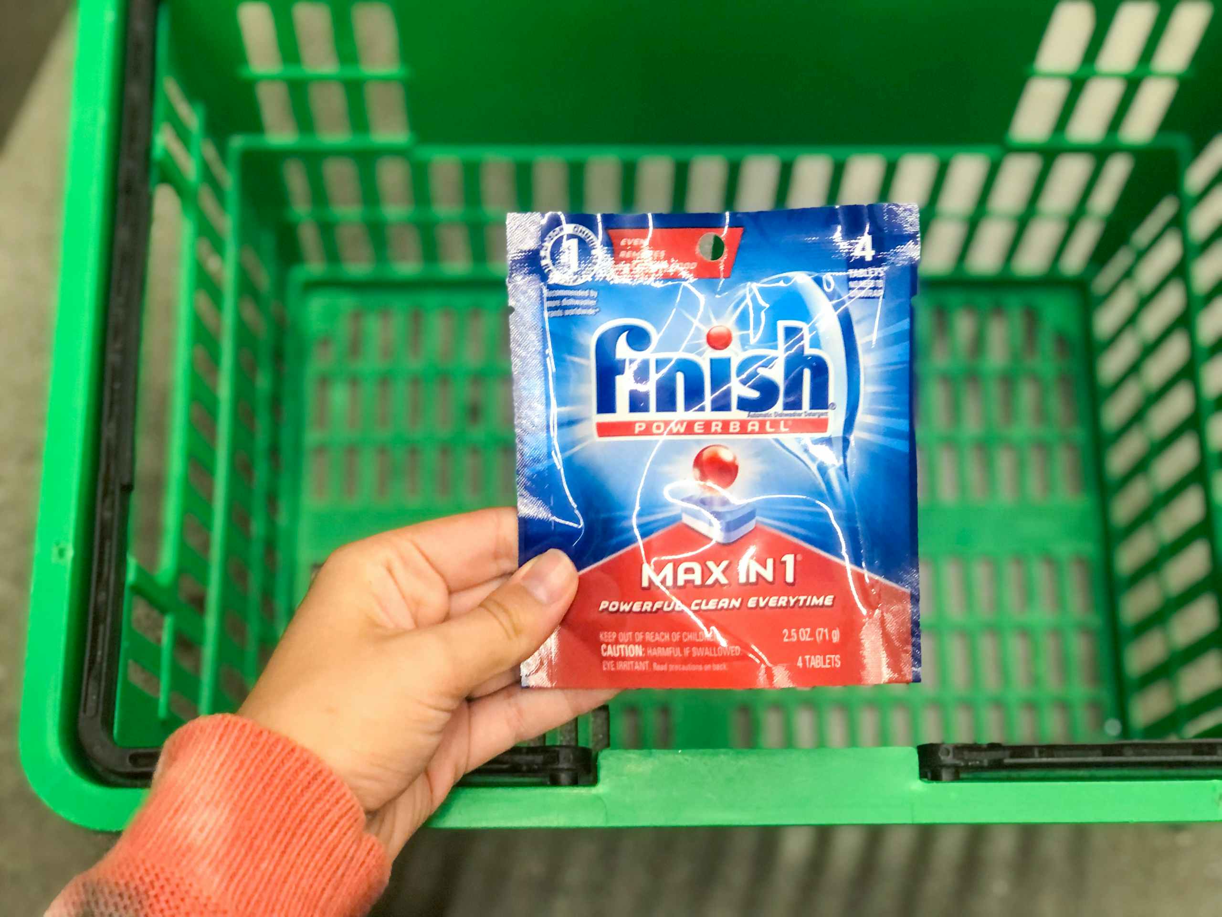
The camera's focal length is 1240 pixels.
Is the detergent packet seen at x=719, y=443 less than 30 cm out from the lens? nope
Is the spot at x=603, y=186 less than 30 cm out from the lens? nope
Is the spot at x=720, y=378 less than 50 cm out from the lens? yep
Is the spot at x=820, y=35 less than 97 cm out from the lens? yep
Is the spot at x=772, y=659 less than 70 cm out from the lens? yep
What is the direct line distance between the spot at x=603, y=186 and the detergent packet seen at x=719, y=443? about 0.154 m
